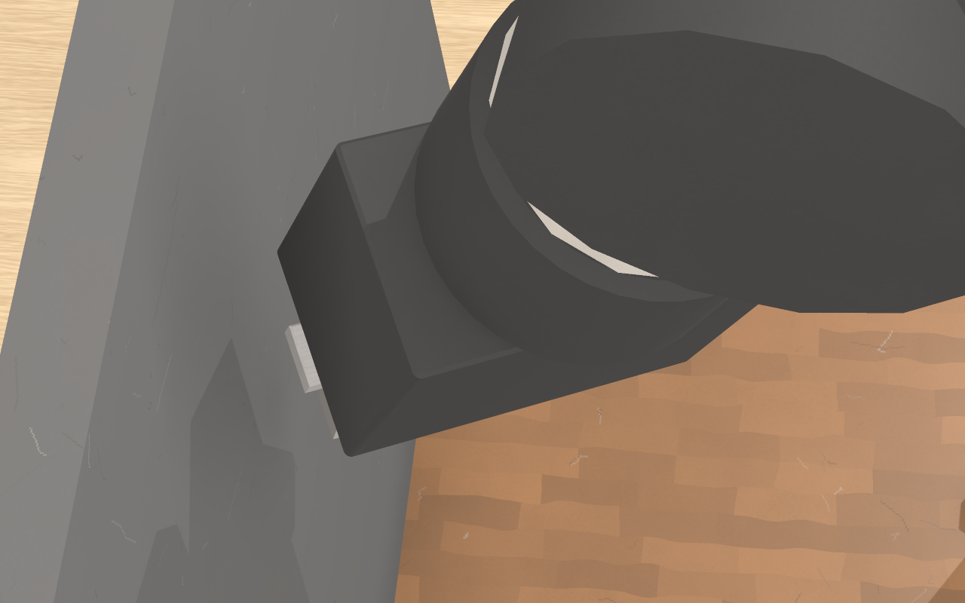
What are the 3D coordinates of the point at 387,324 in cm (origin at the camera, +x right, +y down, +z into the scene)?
(-1.9, 0.5, 41.9)

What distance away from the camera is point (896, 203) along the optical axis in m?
0.303

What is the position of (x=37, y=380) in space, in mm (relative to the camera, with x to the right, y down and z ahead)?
(-83, 15, 401)

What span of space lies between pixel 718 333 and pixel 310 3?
0.152 m

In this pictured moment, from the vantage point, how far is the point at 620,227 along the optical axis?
0.333 metres

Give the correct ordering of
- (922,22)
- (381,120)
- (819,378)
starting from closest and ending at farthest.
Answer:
(922,22)
(381,120)
(819,378)

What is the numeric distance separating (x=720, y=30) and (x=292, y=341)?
0.217 meters

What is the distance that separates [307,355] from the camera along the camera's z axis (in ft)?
1.552

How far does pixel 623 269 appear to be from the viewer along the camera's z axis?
0.377m

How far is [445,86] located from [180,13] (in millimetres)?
346

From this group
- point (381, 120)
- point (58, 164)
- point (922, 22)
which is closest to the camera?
point (922, 22)

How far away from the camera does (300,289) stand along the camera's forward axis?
1.535ft

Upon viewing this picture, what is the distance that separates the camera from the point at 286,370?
553mm

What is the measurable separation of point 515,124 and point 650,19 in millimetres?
38

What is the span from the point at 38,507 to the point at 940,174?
18.2 cm

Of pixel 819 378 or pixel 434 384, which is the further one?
pixel 819 378

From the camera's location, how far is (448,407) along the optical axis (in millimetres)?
451

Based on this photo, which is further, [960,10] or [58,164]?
[58,164]

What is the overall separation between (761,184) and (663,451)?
0.446 metres

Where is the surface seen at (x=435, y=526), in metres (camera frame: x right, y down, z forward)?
(-0.016, 0.079, 0.745)

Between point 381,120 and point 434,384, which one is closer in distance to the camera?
point 434,384

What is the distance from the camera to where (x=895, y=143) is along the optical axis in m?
0.288

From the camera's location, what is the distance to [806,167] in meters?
0.300
